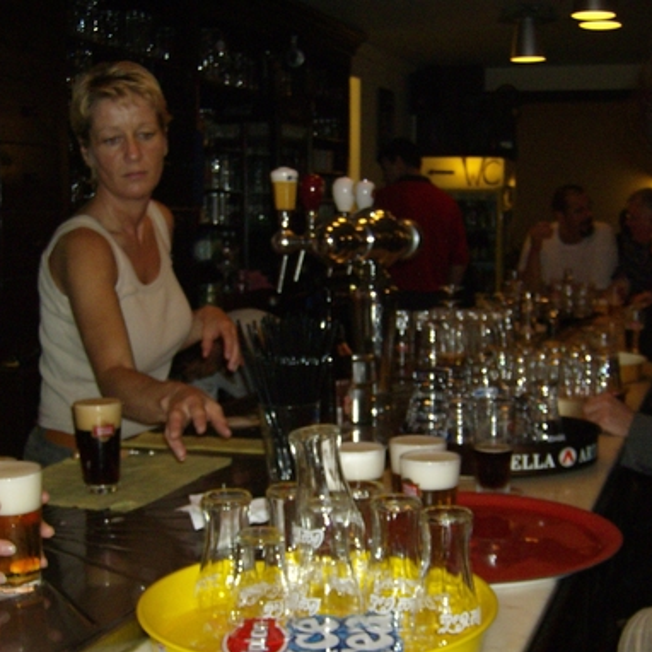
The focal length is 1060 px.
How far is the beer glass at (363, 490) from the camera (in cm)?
136.3
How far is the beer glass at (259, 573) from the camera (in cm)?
111.4
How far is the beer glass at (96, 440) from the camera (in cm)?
156.5
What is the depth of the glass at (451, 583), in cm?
105.3
